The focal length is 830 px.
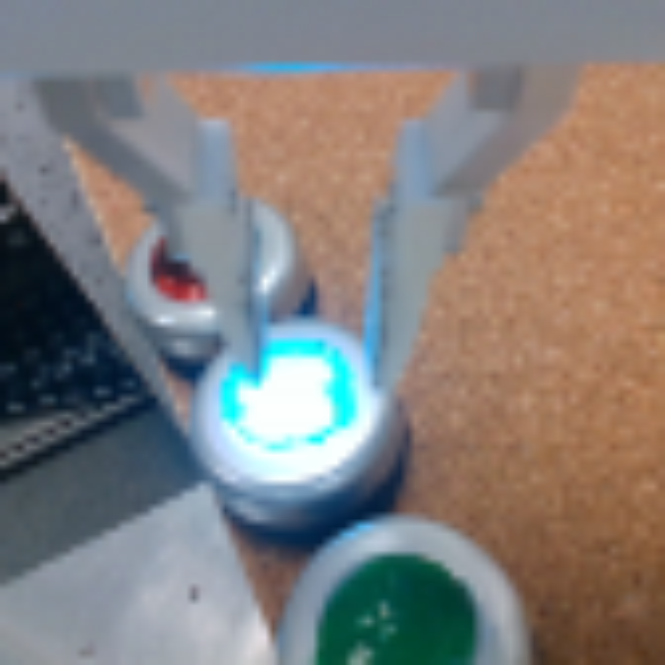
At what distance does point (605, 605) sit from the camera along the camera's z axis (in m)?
0.243

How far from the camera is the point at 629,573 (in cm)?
24.7

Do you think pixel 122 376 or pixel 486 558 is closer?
pixel 486 558

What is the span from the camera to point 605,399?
28.0cm

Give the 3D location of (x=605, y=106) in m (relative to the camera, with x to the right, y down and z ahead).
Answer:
(0.113, -0.097, 0.358)

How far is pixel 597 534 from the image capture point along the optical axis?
0.837 feet

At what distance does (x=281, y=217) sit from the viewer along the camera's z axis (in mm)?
313

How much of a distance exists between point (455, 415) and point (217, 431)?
8.4 cm

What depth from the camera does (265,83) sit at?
413 millimetres

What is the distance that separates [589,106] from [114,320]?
996 mm

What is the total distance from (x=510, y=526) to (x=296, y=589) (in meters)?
0.074

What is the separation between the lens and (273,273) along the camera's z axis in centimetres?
29.6

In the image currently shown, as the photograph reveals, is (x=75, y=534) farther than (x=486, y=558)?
Yes

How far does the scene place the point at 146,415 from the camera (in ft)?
5.705

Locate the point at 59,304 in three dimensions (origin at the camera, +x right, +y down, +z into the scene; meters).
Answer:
(-0.591, -0.061, 1.761)

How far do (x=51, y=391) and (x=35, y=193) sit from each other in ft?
2.354

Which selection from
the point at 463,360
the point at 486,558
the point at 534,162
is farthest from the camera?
the point at 534,162

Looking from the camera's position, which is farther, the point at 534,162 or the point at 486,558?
the point at 534,162

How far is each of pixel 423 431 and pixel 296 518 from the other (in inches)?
2.32

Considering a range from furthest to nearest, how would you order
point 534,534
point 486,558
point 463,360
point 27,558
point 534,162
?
1. point 27,558
2. point 534,162
3. point 463,360
4. point 534,534
5. point 486,558

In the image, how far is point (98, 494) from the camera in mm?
1653

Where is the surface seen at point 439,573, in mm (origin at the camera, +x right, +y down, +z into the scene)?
(26, 62, 216)

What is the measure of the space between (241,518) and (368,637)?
0.080m
